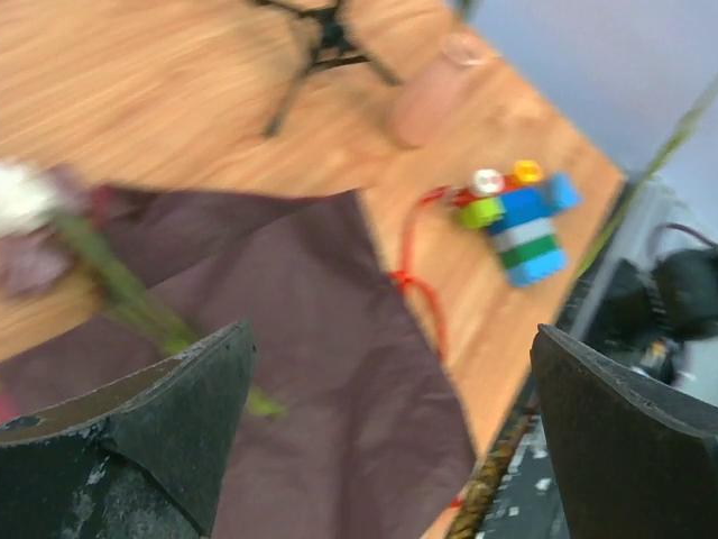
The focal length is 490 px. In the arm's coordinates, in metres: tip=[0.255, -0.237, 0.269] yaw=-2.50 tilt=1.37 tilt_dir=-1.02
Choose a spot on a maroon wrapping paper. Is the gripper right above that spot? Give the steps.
Maroon wrapping paper: pixel (350, 471)
Spot straight below the gripper: (262, 437)
Error right in the picture ≈ 0.069 m
Error up in the picture ≈ -0.021 m
Picture right, in the arm's axes = (cos(yaw), sin(yaw)) = (cos(-2.50), sin(-2.50)) = (-0.801, -0.598)
Picture up, in the arm's axes = (-sin(yaw), cos(yaw)) = (0.598, -0.801)
Move = error right * picture right + error up * picture up = 0.069 * (-0.801, -0.598) + (-0.021) * (0.598, -0.801) = (-0.068, -0.024) m
New position = tip + move = (0.255, -0.237) + (-0.068, -0.024) = (0.187, -0.261) m
Length of the move = sqrt((-0.068)^2 + (-0.024)^2) = 0.072 m
Lined up (within 0.02 m)? 0.072 >= 0.02, so no
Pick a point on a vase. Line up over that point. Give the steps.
Vase: pixel (429, 100)
Spot straight below the gripper: (262, 437)
Error right in the picture ≈ 0.114 m
Error up in the picture ≈ 0.323 m
Picture right, in the arm's axes = (cos(yaw), sin(yaw)) = (cos(-2.50), sin(-2.50)) = (-0.801, -0.598)
Picture up, in the arm's axes = (-sin(yaw), cos(yaw)) = (0.598, -0.801)
Move = error right * picture right + error up * picture up = 0.114 * (-0.801, -0.598) + 0.323 * (0.598, -0.801) = (0.102, -0.327) m
New position = tip + move = (0.255, -0.237) + (0.102, -0.327) = (0.357, -0.564) m
Length of the move = sqrt(0.102^2 + (-0.327)^2) = 0.343 m
Already lined up (within 0.02 m)? 0.343 >= 0.02, so no
